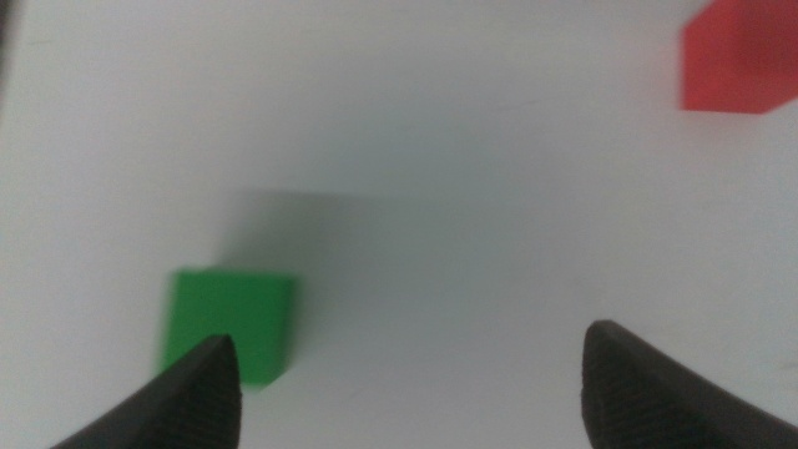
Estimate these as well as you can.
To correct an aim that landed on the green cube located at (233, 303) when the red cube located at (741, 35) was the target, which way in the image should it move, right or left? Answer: right
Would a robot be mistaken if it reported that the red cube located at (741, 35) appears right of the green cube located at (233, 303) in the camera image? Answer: no
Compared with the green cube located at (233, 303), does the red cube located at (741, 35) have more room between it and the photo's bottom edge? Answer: yes
